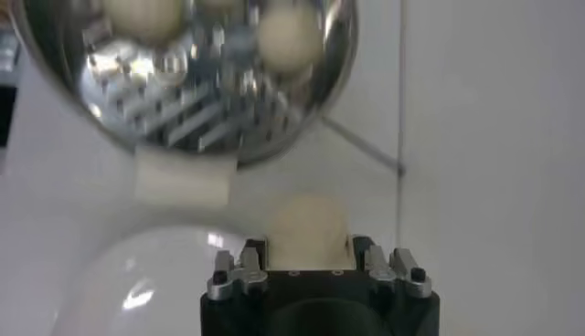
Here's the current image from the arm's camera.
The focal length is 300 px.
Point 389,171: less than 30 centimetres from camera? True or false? False.
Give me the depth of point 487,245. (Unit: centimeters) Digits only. 56.4
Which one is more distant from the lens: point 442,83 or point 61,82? point 442,83
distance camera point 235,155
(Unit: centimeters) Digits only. 26.9
